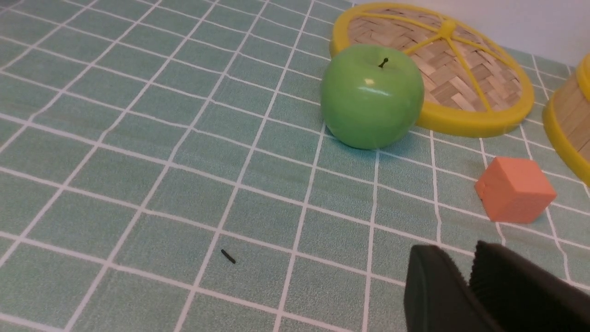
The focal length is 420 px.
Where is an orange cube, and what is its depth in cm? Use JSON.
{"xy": [515, 189], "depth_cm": 29.2}
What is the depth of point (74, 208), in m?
0.243
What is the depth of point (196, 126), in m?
0.314
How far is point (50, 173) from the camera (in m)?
0.257
